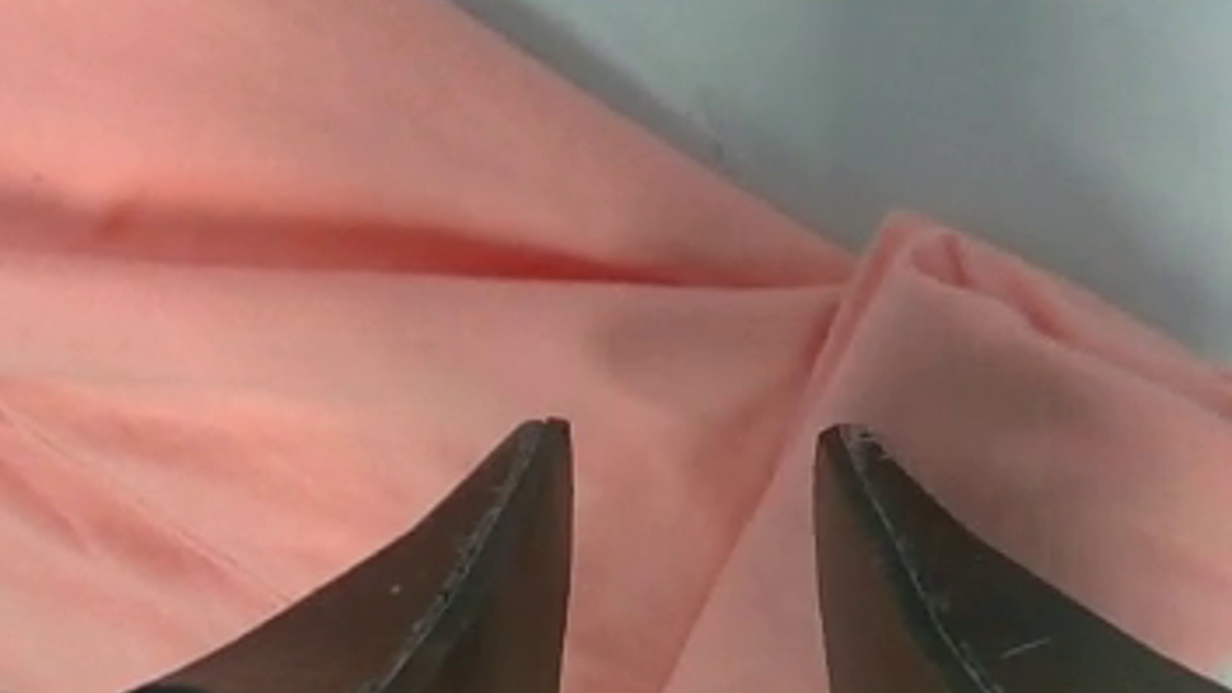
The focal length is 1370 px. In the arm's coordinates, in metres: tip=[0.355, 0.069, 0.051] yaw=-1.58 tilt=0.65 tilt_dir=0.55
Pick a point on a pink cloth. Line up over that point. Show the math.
Pink cloth: pixel (68, 250)
Spot straight below the gripper: (753, 380)
Error right in the image ≈ -0.103 m
Error up in the image ≈ 0.006 m
Image right, in the arm's axes = (cos(yaw), sin(yaw)) = (cos(-1.58), sin(-1.58)) = (-0.009, -1.000)
Image up, in the arm's axes = (-sin(yaw), cos(yaw)) = (1.000, -0.009)
Move = error right · image right + error up · image up = -0.103 · (-0.009, -1.000) + 0.006 · (1.000, -0.009) = (0.007, 0.103) m
New position = tip + move = (0.355, 0.069) + (0.007, 0.103) = (0.362, 0.172) m
Length of the move = √(0.007² + 0.103²) = 0.103 m
Already lined up (within 0.02 m)? 0.103 ≥ 0.02, so no
